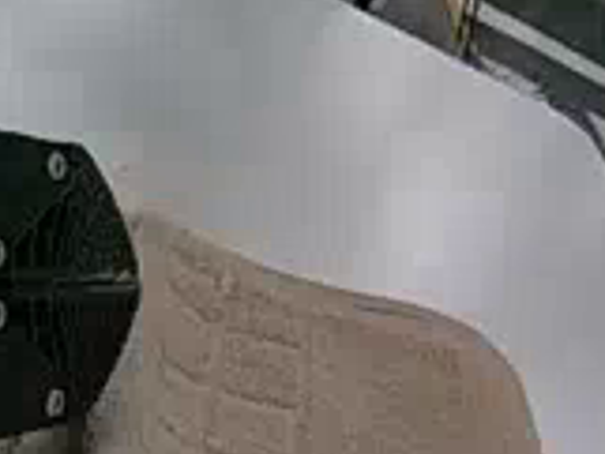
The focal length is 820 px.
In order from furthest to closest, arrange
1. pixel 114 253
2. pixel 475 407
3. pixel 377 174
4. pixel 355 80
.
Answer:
pixel 355 80
pixel 377 174
pixel 475 407
pixel 114 253

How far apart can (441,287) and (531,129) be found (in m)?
0.373

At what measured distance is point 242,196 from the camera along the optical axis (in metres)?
0.429

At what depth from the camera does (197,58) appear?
54.6 centimetres

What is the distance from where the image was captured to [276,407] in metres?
0.266

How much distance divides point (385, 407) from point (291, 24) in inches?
18.03

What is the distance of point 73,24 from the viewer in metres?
0.501

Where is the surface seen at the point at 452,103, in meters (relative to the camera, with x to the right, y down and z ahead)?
(0.134, -0.109, 0.717)

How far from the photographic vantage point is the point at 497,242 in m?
0.528

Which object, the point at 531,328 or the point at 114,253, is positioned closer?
the point at 114,253

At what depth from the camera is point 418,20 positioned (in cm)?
418.3

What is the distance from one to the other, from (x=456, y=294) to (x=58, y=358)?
296 millimetres

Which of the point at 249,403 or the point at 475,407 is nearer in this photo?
the point at 249,403

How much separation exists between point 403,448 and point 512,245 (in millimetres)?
290

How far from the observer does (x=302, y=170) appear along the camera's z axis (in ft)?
1.582

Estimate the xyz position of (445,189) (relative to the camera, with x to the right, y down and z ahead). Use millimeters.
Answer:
(99, -26, 555)

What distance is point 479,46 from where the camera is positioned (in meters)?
4.566

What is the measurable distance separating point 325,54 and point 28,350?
0.523 meters

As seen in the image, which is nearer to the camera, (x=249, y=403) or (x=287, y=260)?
(x=249, y=403)

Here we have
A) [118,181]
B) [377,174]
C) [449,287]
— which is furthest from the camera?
[377,174]

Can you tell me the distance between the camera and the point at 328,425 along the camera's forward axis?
267 mm

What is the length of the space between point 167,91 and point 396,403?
0.880 ft

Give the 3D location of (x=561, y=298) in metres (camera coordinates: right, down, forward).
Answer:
(0.165, 0.045, 0.501)
